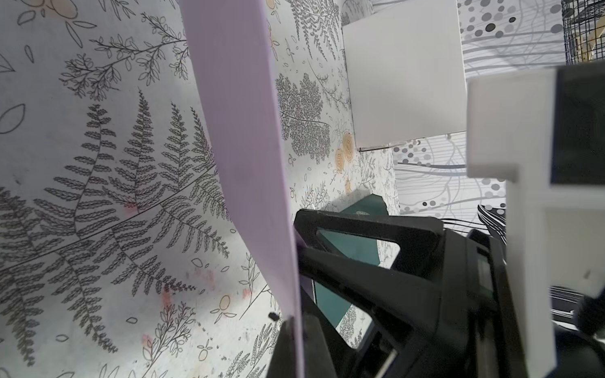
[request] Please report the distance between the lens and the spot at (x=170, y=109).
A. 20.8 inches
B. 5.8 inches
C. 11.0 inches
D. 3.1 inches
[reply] B. 5.8 inches
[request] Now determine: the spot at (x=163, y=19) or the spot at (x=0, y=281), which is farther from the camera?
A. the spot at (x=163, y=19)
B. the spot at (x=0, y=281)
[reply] A. the spot at (x=163, y=19)
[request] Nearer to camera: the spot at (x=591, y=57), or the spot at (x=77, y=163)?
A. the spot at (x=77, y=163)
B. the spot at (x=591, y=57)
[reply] A. the spot at (x=77, y=163)
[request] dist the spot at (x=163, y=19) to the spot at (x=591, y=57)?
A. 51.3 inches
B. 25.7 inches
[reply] B. 25.7 inches
